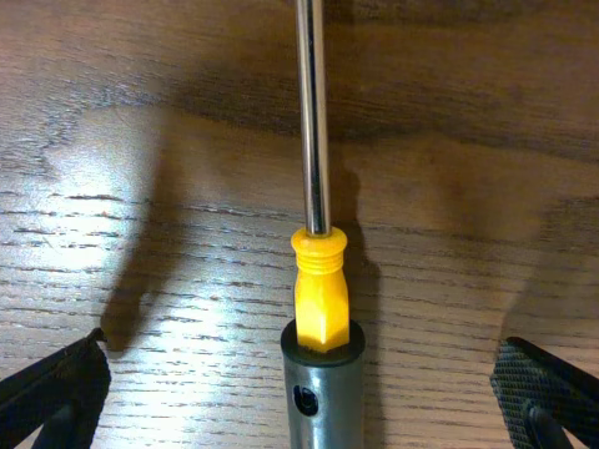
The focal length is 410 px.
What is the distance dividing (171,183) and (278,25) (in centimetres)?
3.7

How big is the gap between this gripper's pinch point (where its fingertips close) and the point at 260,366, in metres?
0.011

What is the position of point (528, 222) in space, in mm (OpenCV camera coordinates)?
(48, 0, 85)

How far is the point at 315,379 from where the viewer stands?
0.081 m

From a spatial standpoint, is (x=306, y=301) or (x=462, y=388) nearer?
(x=306, y=301)

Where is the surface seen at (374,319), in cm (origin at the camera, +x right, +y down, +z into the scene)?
(1.8, 2.2, 9.5)

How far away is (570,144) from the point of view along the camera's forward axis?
0.256 feet

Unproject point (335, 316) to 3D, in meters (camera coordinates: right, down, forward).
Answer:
(0.007, 0.018, 0.080)

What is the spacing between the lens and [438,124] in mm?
76

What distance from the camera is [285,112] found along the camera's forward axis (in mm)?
76

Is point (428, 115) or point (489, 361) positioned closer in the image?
point (428, 115)

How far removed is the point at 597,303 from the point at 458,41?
6.9 cm

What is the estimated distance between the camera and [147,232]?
0.284 feet

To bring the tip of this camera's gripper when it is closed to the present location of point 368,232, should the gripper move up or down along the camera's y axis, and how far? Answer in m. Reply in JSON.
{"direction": "up", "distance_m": 0.033}

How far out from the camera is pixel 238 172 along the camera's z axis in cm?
8.1

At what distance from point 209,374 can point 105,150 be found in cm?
6.0

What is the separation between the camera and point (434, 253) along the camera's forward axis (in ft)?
0.289

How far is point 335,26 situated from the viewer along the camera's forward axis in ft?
0.229

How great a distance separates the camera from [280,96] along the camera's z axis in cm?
7.5

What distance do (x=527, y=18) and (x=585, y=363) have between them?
0.084 m

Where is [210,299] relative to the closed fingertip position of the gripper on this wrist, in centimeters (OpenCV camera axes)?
(-2.0, -1.7, -0.1)

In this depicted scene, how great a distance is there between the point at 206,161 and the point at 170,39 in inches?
0.89

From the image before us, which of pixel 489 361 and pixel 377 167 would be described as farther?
pixel 489 361

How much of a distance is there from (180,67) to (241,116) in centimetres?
1.4

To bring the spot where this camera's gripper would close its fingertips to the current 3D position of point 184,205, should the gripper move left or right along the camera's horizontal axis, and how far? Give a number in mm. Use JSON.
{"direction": "left", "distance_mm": 23}
